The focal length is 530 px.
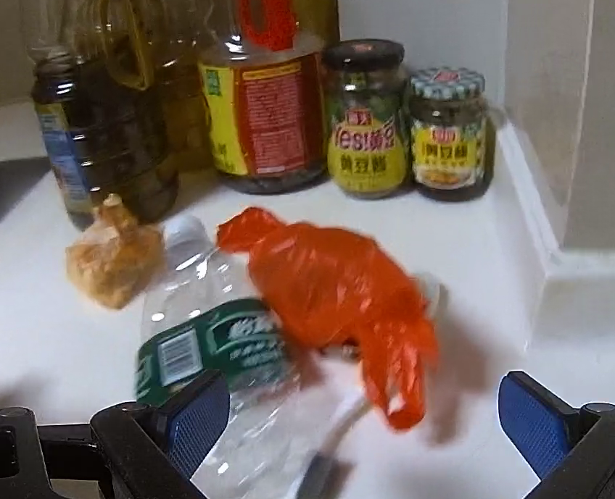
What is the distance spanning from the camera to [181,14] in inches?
16.49

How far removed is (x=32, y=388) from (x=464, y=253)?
310 mm

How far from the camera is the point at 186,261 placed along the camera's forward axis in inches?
14.92

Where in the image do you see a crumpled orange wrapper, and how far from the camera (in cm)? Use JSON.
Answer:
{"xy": [112, 260], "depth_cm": 35.4}

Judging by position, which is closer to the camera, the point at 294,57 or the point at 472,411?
the point at 472,411

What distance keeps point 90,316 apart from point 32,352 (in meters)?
0.050

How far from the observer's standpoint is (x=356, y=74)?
38.7 centimetres

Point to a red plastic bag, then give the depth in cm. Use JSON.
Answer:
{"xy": [344, 300], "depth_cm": 24.9}

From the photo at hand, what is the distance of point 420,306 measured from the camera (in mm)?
236

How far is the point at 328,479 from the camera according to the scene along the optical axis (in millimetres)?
239

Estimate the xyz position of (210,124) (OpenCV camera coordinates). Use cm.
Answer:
(-8.5, -10.8, 45.2)

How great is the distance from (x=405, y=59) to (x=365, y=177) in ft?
0.371

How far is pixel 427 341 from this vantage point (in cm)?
22.7

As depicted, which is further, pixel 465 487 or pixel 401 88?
pixel 401 88

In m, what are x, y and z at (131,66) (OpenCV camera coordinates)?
(-0.143, -0.145, 0.397)

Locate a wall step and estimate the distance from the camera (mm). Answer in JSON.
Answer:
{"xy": [555, 256], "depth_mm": 267}

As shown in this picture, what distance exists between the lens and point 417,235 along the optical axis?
39.9cm

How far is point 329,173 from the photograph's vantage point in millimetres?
494

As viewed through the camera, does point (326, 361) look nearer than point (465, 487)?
No

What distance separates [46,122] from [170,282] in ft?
0.553
